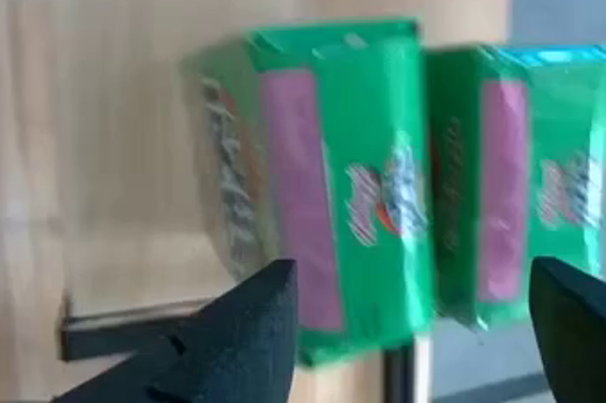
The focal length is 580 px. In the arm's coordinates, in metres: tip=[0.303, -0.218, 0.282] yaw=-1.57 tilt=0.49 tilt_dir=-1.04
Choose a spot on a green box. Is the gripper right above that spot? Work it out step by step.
Green box: at (318, 199)
Spot straight below the gripper: (385, 261)
Error right in the picture ≈ -0.014 m
Error up in the picture ≈ 0.013 m
Picture right, in the arm's axes = (cos(yaw), sin(yaw)) = (cos(-1.57), sin(-1.57)) = (0.001, -1.000)
Picture up, in the arm's axes = (-sin(yaw), cos(yaw)) = (1.000, 0.001)
Move = error right · picture right + error up · picture up = -0.014 · (0.001, -1.000) + 0.013 · (1.000, 0.001) = (0.013, 0.014) m
Goal = tip + move = (0.303, -0.218) + (0.013, 0.014) = (0.316, -0.204) m
Length of the move = √(0.013² + 0.014²) = 0.019 m
Lined up (within 0.02 m)? 0.019 < 0.02, so yes
